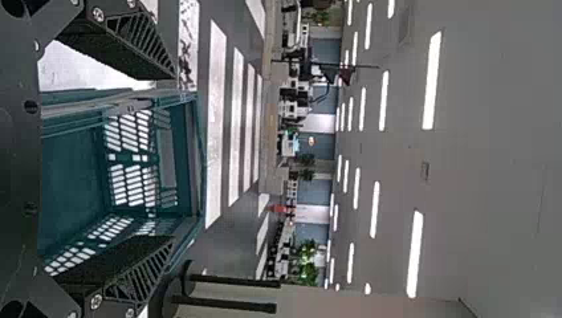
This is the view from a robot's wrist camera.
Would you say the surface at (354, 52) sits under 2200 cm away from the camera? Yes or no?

Yes.

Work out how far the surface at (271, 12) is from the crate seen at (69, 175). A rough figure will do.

About 661 cm.

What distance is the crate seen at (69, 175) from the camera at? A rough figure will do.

About 37 cm.

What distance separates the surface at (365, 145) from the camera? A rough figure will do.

About 787 cm.

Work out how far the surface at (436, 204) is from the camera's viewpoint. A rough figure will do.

About 353 cm.

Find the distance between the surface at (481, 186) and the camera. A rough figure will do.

About 265 cm.

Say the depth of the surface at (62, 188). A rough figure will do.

About 36 cm.

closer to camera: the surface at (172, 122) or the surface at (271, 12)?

The surface at (172, 122).

